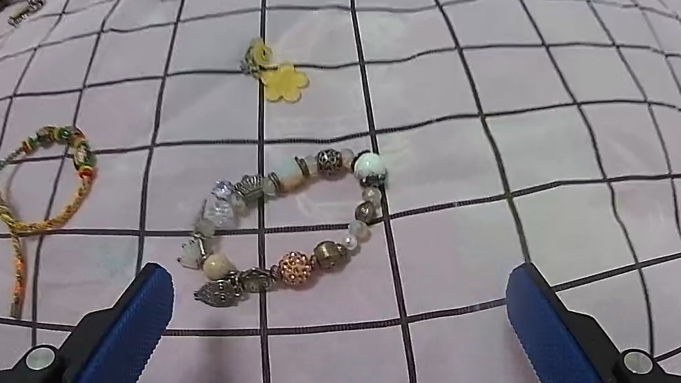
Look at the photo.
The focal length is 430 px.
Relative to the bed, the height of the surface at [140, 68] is 0.0 cm.
